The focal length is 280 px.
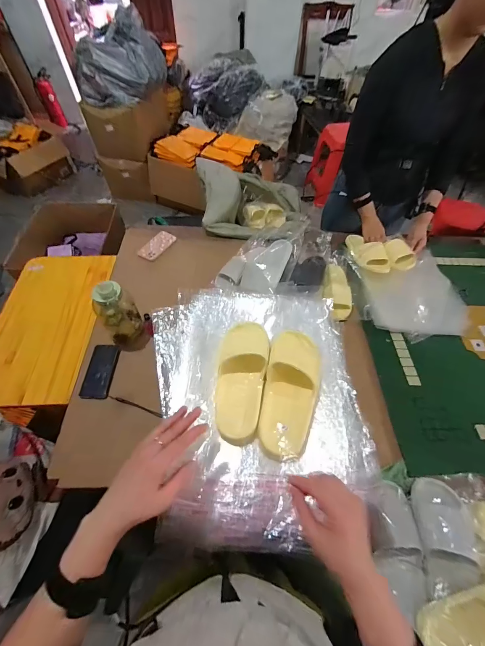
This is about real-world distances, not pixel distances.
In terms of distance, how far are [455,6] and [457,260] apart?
82.9cm

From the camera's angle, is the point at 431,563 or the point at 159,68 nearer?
the point at 431,563

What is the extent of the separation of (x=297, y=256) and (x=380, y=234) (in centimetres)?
37.8

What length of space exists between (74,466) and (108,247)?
1.073 metres

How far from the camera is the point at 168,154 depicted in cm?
229.8

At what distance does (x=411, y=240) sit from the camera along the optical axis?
1.143 meters

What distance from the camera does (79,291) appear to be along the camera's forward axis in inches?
40.93

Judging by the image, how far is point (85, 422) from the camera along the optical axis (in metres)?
0.763

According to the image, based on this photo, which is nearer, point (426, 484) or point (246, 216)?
point (426, 484)

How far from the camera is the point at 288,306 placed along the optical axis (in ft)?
2.149

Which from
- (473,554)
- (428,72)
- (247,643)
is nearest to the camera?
(247,643)

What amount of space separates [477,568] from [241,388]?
0.611m

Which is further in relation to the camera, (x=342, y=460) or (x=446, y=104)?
(x=446, y=104)

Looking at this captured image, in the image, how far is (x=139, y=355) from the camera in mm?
910

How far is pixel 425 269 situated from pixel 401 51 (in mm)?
684

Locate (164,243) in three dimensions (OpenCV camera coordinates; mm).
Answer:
(-321, -330, 1170)

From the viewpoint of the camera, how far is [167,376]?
1.862ft

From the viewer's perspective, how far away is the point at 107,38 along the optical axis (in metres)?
1.817

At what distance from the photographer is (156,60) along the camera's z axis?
1.971 m

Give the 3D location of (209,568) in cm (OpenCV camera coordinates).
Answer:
(-6.8, 50.3, 57.8)

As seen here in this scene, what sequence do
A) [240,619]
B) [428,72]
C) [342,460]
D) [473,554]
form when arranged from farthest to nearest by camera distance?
[428,72], [473,554], [342,460], [240,619]

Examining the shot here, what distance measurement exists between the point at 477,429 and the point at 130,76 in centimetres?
266.3

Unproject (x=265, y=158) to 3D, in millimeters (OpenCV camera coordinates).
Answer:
(191, -1379, 2361)
